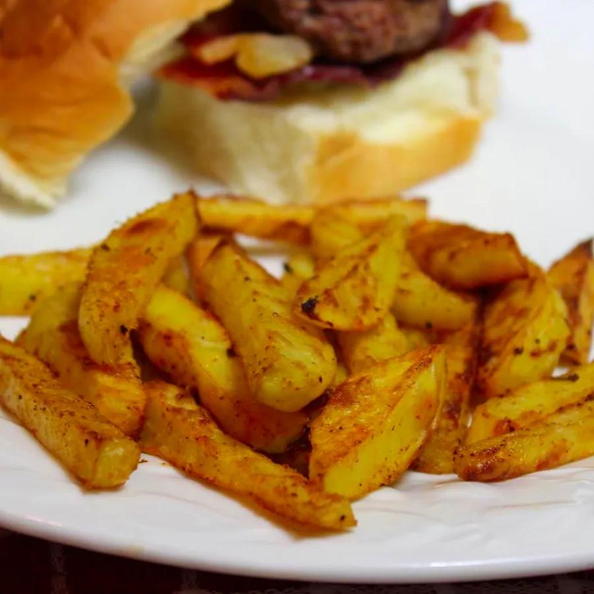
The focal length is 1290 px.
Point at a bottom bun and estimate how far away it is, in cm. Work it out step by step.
Pixel: (341, 130)
Opposite edges: (185, 151), (494, 103)
Span in pixels = sqrt((494 - 185)^2 + (151 - 103)^2) = 313 px
Physical span ≈ 9.3 cm
Distance from the camera = focal length * physical span / span in pixels = 1290 * 9.3 / 313 = 38.3 cm
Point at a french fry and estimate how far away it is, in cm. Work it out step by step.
Pixel: (231, 461)
Opposite edges: (146, 410), (348, 527)
Span in pixels = sqrt((348 - 146)^2 + (527 - 410)^2) = 233 px
Physical span ≈ 4.2 cm
Distance from the camera = focal length * physical span / span in pixels = 1290 * 4.2 / 233 = 23.3 cm
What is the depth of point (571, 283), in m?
0.284
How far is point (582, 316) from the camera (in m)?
0.280
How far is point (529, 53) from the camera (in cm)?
45.4
